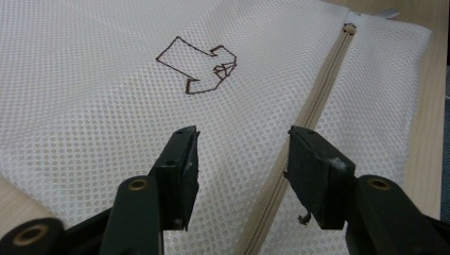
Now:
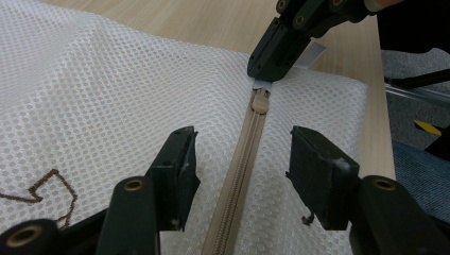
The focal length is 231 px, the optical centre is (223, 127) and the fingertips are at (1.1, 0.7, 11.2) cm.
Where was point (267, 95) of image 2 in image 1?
[353, 33]
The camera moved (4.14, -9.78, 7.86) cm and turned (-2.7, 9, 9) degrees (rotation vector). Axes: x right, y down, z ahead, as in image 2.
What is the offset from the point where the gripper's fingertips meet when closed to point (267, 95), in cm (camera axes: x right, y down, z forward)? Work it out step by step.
In image 1: (353, 33)
Lens distortion: small
Corrected for the turn = (353, 33) rotated by (2.7, -9, -9) degrees = (295, 11)
Shift in y = 11 − 95 = -84 px
Pixels from centre = 11 − 127 = -116 px
Depth = (focal length × move down − pixels from centre × move ahead) ÷ shift = (231 × (-9.78) − (-116) × 7.86) ÷ (-84) = (-2259.18 − (-911.76)) ÷ (-84) = -1347.42 ÷ (-84) = 16.0 cm
Right of the camera = (x − centre x) × depth ÷ focal length = (267 − 223) × 16.0 ÷ 231 = 3.0 cm
Down from the camera = (y − centre y) × depth ÷ focal length = (95 − 127) × 16.0 ÷ 231 = -2.2 cm
From the fingertips = (right, down, depth) − fingertips = (3.0, -2.2, 16.0) − (1.1, 0.7, 11.2) = (1.9, -2.9, 4.8) cm
If I closed now, would that point be between the fingertips? no
